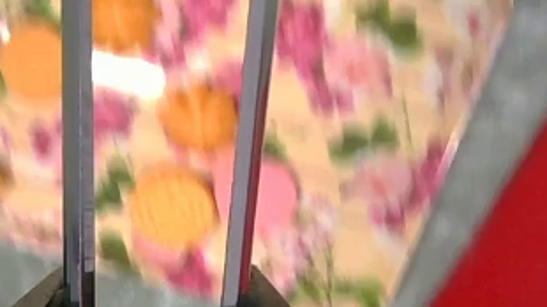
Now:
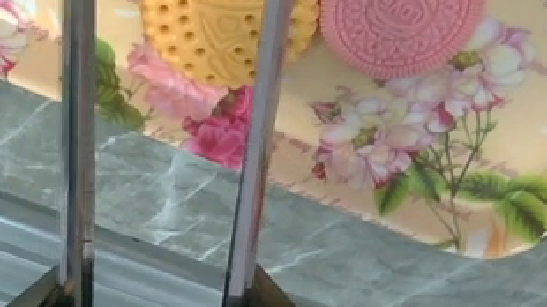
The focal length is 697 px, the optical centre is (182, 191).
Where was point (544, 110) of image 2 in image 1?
[356, 238]
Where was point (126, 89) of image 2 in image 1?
[133, 262]
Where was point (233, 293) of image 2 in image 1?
on the gripper
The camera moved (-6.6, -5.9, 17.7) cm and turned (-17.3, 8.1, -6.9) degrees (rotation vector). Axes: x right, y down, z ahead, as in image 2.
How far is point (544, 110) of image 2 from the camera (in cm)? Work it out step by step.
Match in image 1: (356, 238)
Lens distortion: small
With the camera's turn undone = (356, 238) rotated by (17.3, -8.1, 6.9) degrees = (262, 41)
Shift in x = 262 - 544 = -282 px
Pixels from centre = 262 - 182 = 80 px
Depth = (focal length * move right - pixels from centre * move ahead) / shift = (697 * (-6.6) - 80 * 17.7) / (-282) = (-4600.2 - 1416) / (-282) = -6016.2 / (-282) = 21.3 cm
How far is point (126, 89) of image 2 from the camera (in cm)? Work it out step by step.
Match in image 1: (133, 262)
Lens distortion: small
With the camera's turn undone = (133, 262) rotated by (17.3, -8.1, 6.9) degrees = (35, 36)
Shift in x = 35 - 126 = -91 px
Pixels from centre = 35 - 182 = -147 px
Depth = (focal length * move right - pixels from centre * move ahead) / shift = (697 * (-6.6) - (-147) * 17.7) / (-91) = (-4600.2 - (-2601.9)) / (-91) = -1998.3 / (-91) = 22.0 cm
